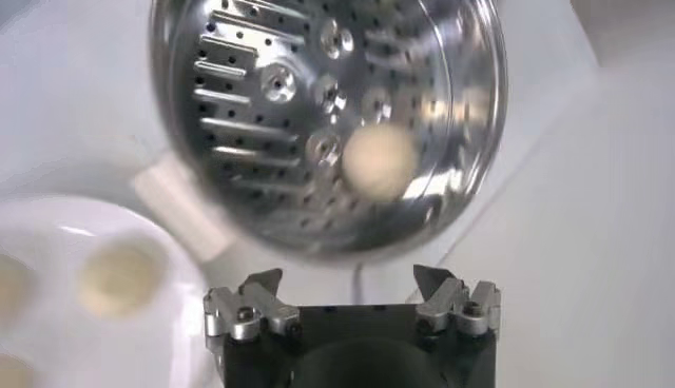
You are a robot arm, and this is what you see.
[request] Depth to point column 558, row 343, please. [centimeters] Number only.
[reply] 67.6
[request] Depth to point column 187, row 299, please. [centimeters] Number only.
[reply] 42.5
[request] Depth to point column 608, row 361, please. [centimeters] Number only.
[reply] 72.3
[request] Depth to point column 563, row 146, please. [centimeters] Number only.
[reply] 65.5
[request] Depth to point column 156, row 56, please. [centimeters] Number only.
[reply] 21.7
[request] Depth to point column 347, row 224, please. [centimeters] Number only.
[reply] 35.2
